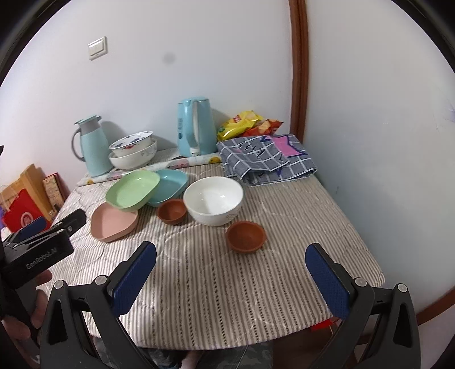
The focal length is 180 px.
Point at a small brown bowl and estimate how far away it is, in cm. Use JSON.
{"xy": [245, 236], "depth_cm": 33.0}
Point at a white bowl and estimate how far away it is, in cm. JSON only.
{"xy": [212, 200], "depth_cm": 40.0}
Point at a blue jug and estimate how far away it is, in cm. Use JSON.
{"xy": [196, 131], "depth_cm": 53.0}
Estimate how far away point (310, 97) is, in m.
0.586
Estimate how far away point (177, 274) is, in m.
0.278
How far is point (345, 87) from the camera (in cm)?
37.7
